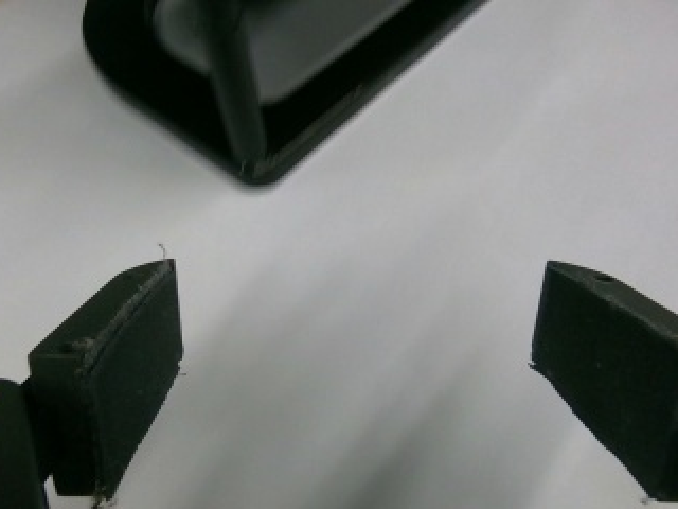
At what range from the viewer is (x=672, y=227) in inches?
7.65

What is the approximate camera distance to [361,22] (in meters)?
0.280

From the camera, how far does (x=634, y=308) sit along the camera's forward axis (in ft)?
0.254

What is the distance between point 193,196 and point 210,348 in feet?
0.256

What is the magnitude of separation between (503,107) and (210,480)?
214 mm

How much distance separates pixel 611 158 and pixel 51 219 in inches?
10.36

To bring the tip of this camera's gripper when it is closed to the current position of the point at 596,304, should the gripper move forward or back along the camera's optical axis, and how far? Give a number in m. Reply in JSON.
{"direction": "back", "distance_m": 0.031}

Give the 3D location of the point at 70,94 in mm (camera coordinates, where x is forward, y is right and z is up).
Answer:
(258, -155, 93)

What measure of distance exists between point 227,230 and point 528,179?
0.452ft

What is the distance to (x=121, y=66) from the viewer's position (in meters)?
0.256

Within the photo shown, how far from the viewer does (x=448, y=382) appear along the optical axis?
0.164m

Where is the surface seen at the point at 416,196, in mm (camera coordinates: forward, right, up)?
(209, 34, 26)

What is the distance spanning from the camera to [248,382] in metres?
0.167

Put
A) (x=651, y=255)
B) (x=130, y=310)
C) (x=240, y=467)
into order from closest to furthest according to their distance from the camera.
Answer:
(x=130, y=310)
(x=240, y=467)
(x=651, y=255)

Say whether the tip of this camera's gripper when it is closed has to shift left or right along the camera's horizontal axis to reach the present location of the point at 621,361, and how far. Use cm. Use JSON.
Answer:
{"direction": "right", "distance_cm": 4.3}

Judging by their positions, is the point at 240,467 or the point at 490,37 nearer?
the point at 240,467

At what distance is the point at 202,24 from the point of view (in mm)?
156

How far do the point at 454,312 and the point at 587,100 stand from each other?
0.463 ft

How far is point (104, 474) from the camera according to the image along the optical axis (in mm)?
65

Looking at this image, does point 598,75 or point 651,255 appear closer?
point 651,255

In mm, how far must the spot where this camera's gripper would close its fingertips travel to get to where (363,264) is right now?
78

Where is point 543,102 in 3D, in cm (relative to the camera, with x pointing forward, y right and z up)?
(23.7, 10.3, 7.7)

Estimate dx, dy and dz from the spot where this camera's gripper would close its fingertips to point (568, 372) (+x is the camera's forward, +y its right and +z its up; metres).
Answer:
(-0.023, 0.040, -0.015)

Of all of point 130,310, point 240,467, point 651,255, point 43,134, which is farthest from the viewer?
point 43,134

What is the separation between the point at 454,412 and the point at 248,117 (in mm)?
139

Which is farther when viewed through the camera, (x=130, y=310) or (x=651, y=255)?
(x=651, y=255)

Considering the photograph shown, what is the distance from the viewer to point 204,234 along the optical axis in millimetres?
203
